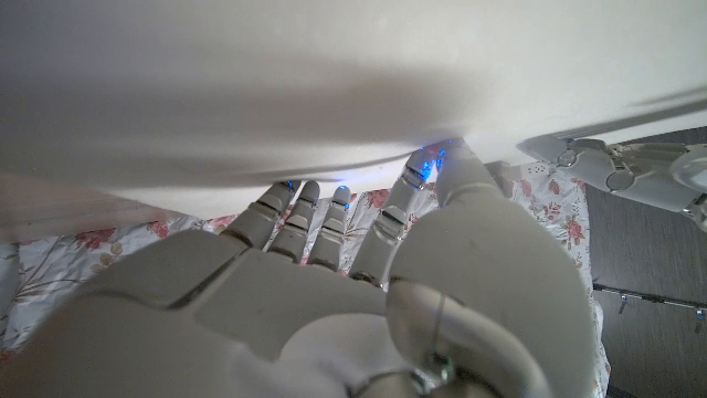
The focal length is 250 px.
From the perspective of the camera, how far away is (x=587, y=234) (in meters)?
0.902

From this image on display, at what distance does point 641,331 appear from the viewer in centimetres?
172.7

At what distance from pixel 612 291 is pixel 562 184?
5.269 ft

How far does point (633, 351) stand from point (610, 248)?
0.689 metres

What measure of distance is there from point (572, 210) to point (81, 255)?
138.3cm

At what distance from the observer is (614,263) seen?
5.933ft

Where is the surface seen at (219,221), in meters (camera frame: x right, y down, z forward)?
(-0.300, 0.028, 0.537)

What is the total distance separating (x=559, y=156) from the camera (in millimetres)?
184

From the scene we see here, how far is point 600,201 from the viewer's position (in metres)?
1.833

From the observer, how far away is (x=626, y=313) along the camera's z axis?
1782 mm

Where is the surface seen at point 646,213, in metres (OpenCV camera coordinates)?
(1.914, 0.038, 1.637)

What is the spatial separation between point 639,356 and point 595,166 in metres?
2.612

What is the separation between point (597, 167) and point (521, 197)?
2.680 feet

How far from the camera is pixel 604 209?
181.3cm

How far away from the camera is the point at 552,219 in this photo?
89.0 centimetres

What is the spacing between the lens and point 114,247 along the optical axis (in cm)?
48.0

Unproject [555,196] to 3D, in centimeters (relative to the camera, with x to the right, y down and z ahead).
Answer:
(71.9, -3.9, 90.0)
